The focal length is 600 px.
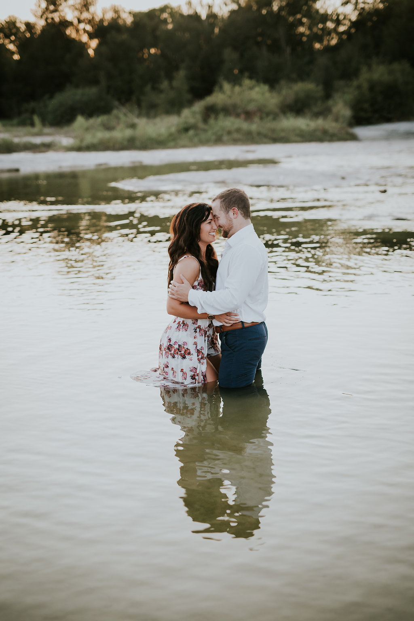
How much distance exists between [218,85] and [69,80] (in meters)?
19.5

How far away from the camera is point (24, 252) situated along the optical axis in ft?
34.7

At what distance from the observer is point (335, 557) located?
2.82 m

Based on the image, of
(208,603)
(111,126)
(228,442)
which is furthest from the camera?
(111,126)

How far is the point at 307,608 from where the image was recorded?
8.30 ft

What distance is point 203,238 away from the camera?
4637 millimetres

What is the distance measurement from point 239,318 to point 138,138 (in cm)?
2892

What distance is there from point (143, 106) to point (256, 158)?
976 inches

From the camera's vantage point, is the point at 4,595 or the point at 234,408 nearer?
the point at 4,595

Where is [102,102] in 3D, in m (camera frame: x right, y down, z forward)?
(-8.37, -16.76, 48.53)

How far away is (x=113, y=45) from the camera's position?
2215 inches

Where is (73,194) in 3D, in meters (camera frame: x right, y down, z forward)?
(-3.96, -3.44, 17.92)

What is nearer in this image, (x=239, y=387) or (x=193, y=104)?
(x=239, y=387)

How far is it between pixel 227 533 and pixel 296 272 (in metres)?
5.86

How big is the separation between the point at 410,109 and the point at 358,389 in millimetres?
38231

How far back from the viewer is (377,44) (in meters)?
53.1

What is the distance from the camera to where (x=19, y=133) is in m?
37.3

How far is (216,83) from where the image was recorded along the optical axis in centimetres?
5084

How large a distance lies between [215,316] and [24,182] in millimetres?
19247

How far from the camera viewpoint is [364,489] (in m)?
3.38

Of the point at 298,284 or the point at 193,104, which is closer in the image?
the point at 298,284

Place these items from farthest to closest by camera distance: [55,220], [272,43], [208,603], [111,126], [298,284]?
[272,43] → [111,126] → [55,220] → [298,284] → [208,603]

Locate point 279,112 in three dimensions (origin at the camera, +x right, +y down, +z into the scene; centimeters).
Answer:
(441, -1197, 3650)
